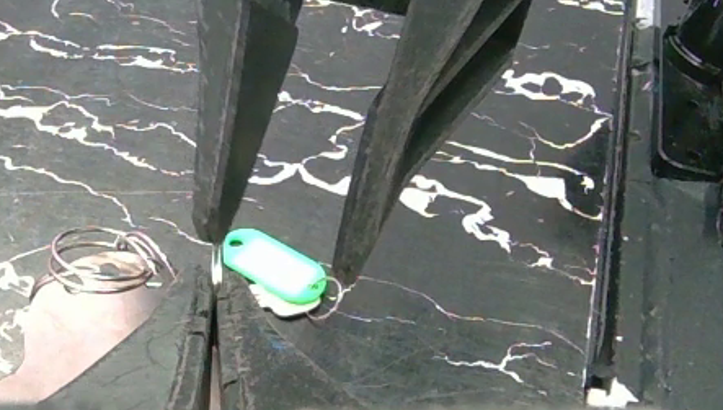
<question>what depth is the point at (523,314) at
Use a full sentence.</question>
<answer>From the look of it, the point at (523,314) is 29.3 centimetres from the camera.</answer>
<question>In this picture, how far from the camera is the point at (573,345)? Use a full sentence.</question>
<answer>Measured from the camera, the point at (573,345) is 28.7 centimetres away.</answer>
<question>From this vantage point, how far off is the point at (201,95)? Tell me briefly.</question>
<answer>The camera depth at the point at (201,95) is 14.7 centimetres.</answer>
